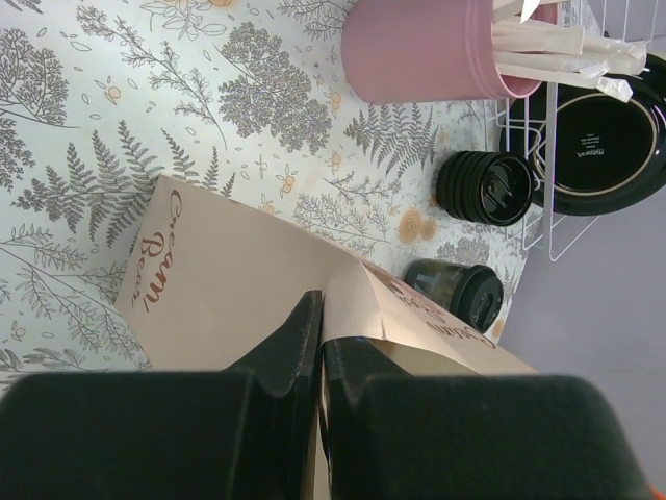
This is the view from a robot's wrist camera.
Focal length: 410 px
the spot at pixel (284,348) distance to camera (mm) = 92
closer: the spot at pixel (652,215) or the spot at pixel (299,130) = spot at pixel (299,130)
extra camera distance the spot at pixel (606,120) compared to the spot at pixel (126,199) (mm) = 199
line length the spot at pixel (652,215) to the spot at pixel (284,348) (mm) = 818
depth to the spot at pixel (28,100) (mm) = 254
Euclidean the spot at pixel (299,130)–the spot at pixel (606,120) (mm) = 397
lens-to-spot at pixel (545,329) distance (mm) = 761
